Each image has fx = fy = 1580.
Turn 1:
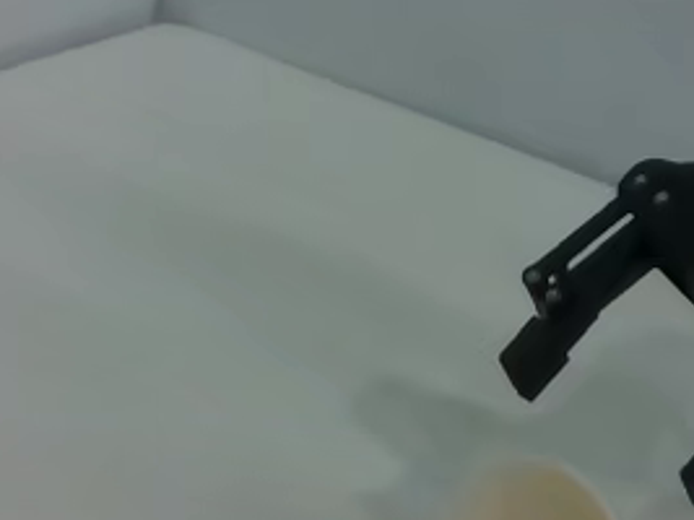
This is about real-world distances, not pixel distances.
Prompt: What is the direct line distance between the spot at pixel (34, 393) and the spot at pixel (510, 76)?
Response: Roughly 45.9cm

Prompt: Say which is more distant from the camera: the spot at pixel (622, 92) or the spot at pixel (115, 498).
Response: The spot at pixel (622, 92)

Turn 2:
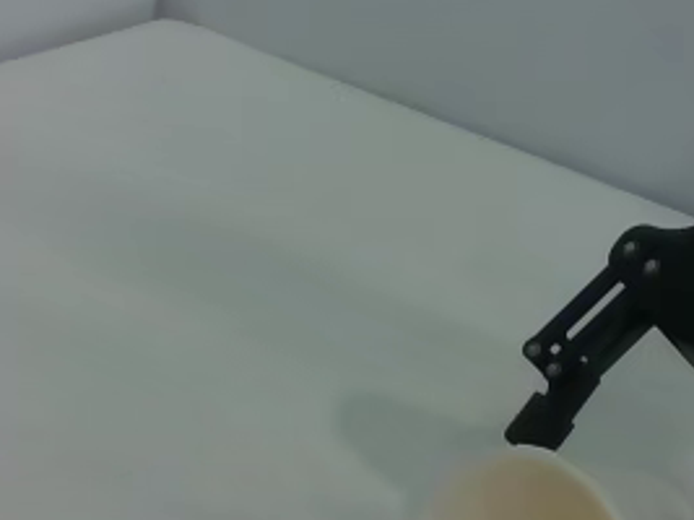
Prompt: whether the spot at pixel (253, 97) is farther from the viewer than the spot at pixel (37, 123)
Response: Yes

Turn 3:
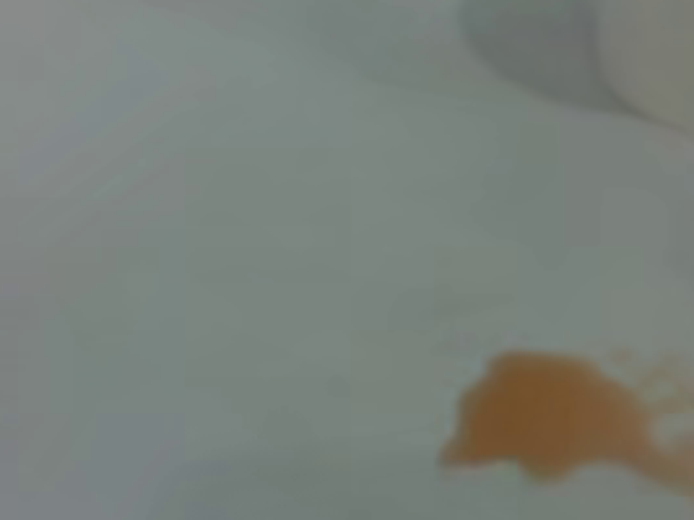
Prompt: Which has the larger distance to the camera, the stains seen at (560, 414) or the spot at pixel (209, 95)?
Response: The spot at pixel (209, 95)

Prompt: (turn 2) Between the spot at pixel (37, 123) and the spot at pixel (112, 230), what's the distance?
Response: Roughly 11.2cm

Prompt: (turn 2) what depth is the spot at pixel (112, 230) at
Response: Roughly 65.7cm

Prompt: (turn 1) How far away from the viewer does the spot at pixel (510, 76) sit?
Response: Roughly 91.0cm

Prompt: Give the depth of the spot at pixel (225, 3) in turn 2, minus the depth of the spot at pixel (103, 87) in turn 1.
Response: 13.2cm

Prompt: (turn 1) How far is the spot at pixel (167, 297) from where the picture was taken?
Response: Roughly 61.9cm

